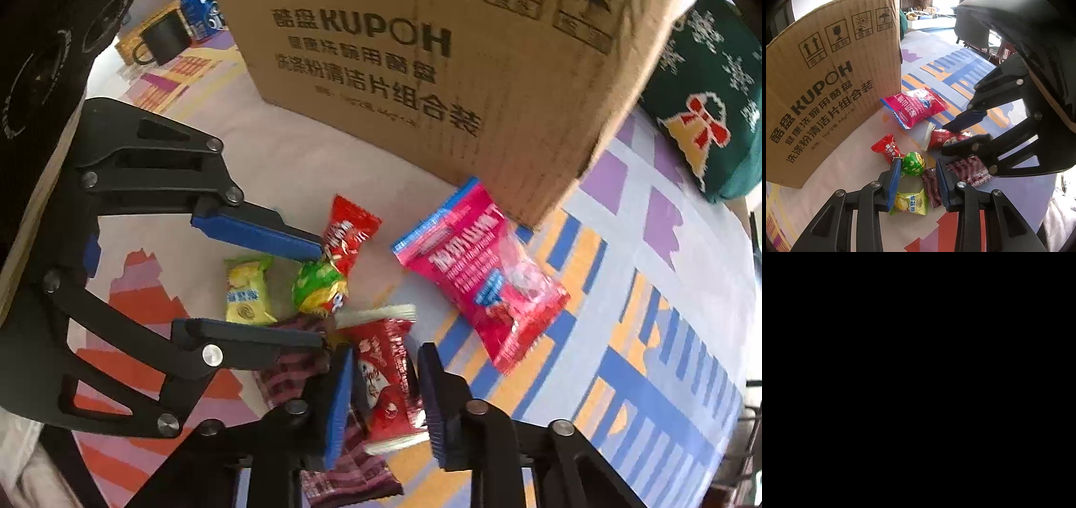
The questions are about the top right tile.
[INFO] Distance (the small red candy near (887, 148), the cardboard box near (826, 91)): 8.3 centimetres
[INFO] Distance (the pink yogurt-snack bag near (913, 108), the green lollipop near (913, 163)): 6.1 centimetres
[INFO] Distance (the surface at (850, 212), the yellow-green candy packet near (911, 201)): 6.3 centimetres
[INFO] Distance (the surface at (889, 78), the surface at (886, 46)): 4.5 centimetres
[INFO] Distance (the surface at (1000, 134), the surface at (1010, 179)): 7.2 centimetres
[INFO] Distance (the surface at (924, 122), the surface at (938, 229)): 13.6 centimetres
